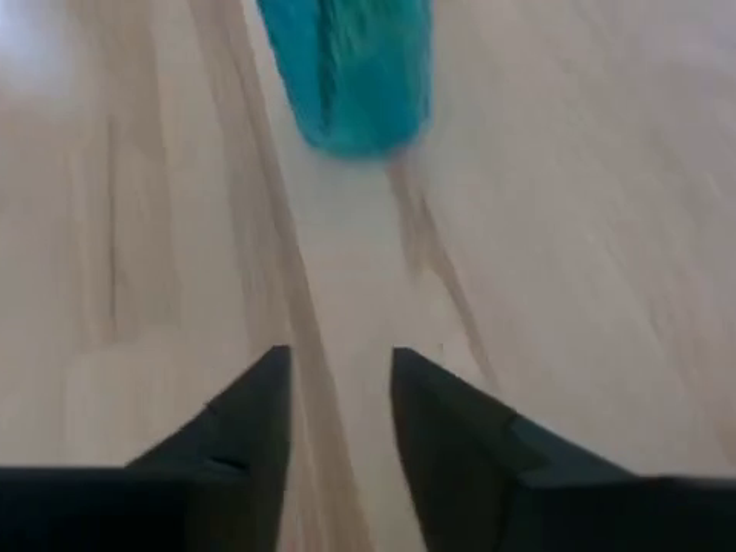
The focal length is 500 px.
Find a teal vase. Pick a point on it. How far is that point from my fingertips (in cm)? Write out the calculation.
Where the fingertips would meet: at (345, 364), depth ~ 10.9 cm
Teal vase: at (351, 45), depth ~ 14.7 cm
Ahead = object depth - fingertip depth = 14.7 - 10.9 = 3.8 cm
Right of the fingertips ~ 0.6 cm
Down from the fingertips ~ -8.9 cm
Distance = sqrt(ahead**2 + right**2 + down**2) = sqrt(3.8**2 + 0.6**2 + (-8.9)**2) = 9.7 cm
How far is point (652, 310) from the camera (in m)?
0.14
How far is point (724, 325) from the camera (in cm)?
13.6
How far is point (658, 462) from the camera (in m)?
0.13
